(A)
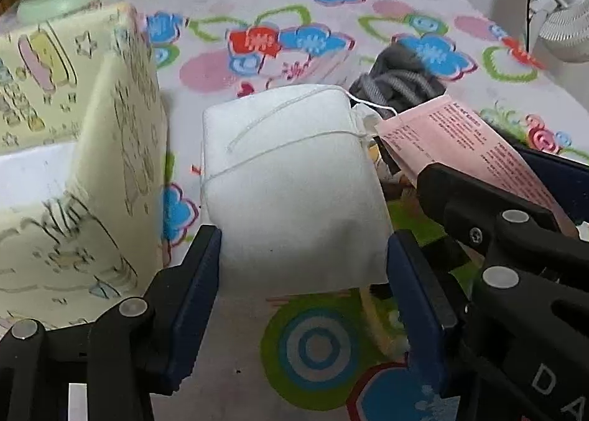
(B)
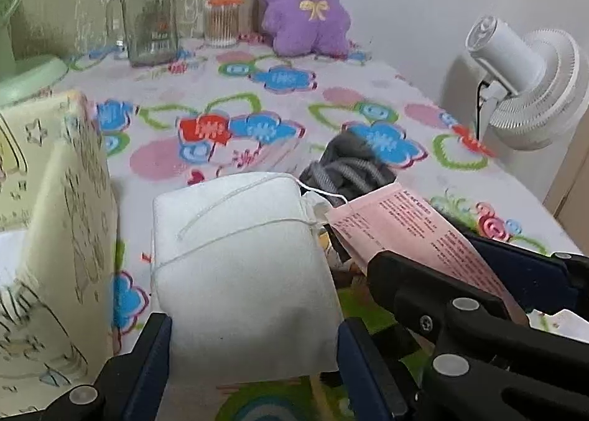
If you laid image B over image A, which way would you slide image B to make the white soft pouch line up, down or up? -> up
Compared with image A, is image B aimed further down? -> no
